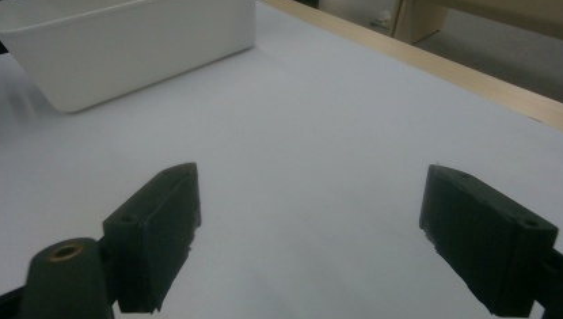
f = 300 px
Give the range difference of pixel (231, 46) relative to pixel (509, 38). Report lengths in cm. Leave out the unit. -152
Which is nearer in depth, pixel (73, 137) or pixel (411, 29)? pixel (73, 137)
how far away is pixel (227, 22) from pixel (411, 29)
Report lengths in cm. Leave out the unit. 175
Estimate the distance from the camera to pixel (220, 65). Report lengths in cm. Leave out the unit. 39
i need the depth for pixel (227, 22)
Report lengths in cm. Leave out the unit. 37
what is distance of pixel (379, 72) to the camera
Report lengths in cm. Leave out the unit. 37
